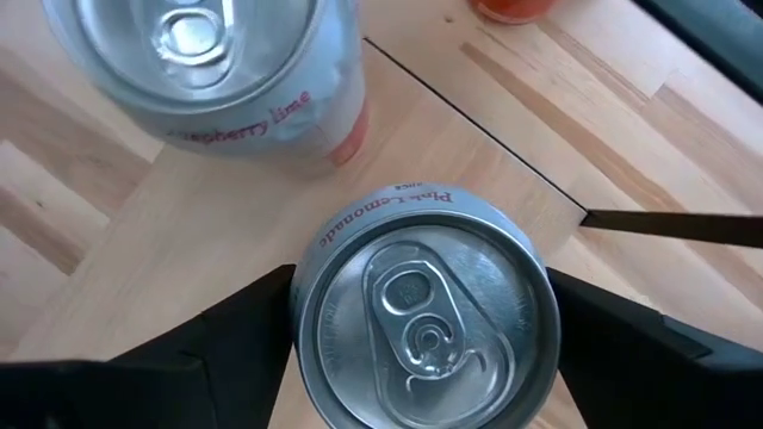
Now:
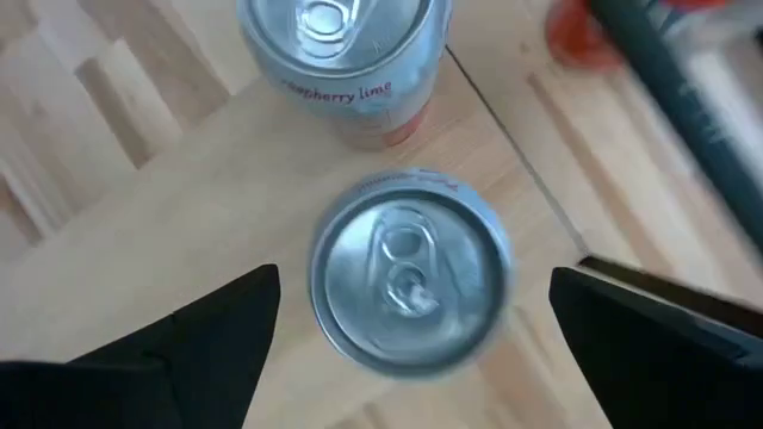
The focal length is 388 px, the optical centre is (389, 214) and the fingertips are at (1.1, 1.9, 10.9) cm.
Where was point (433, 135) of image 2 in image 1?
[385, 137]
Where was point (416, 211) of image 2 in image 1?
[409, 243]
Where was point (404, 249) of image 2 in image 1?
[411, 297]
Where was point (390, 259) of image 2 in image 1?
[397, 316]
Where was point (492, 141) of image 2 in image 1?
[449, 123]
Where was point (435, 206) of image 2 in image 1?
[430, 229]
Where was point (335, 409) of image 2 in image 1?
out of view
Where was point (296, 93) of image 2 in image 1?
[193, 142]
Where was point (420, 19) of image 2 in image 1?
[316, 1]
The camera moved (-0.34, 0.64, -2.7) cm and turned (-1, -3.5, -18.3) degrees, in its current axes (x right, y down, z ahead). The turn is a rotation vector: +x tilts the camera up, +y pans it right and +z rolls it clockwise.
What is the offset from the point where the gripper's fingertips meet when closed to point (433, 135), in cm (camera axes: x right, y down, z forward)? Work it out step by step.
In image 1: (385, 137)
Lens distortion: small
With the camera's turn undone = (385, 137) rotated by (1, 3.5, 18.3) degrees = (434, 136)
Shift in x = 434 − 433 = 1 px, too small to triangulate
Depth by eye ≈ 22.5 cm
Right of the camera = (x − centre x) × depth ÷ focal length = (433 − 389) × 22.5 ÷ 388 = 2.6 cm
Down from the camera = (y − centre y) × depth ÷ focal length = (135 − 214) × 22.5 ÷ 388 = -4.6 cm
From the fingertips = (right, down, depth) − fingertips = (2.6, -4.6, 22.5) − (1.1, 1.9, 10.9) = (1.5, -6.5, 11.6) cm
Between the fingers? no
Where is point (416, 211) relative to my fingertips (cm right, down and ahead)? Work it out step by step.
In image 1: (409, 243)
Lens distortion: small
With the camera's turn undone = (409, 243) rotated by (1, 3.5, 18.3) degrees = (423, 245)
Shift in y = 245 − 211 = 34 px
Pixels from centre = 245 − 214 = 31 px
Depth = (focal length × move down − pixels from centre × move ahead) ÷ shift = (388 × 0.64 − 31 × (-2.7)) ÷ 34 = (248.32 − (-83.7)) ÷ 34 = 332.02 ÷ 34 = 9.8 cm
Right of the camera = (x − centre x) × depth ÷ focal length = (416 − 389) × 9.8 ÷ 388 = 0.7 cm
Down from the camera = (y − centre y) × depth ÷ focal length = (211 − 214) × 9.8 ÷ 388 = -0.1 cm
From the fingertips = (right, down, depth) − fingertips = (0.7, -0.1, 9.8) − (1.1, 1.9, 10.9) = (-0.4, -2.0, -1.1) cm
Between the fingers? no
